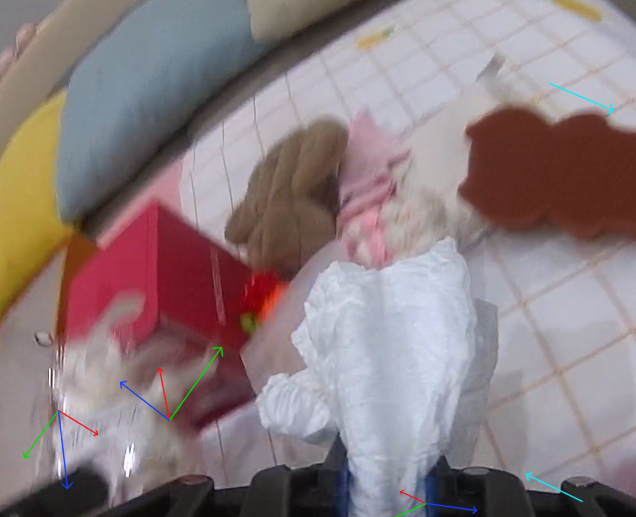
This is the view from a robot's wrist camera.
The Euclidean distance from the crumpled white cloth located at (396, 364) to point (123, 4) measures 1.367 m.
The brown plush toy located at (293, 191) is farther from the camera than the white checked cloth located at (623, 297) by 0.127 m.
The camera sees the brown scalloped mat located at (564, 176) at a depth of 0.257 m.
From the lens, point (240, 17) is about 0.605 m away.
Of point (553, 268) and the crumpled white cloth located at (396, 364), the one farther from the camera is point (553, 268).
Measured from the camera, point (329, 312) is 0.135 m away.
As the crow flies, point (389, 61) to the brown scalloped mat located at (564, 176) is 0.284 m.
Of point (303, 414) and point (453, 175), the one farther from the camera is point (453, 175).
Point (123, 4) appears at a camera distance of 1.120 m.
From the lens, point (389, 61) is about 0.480 m away.
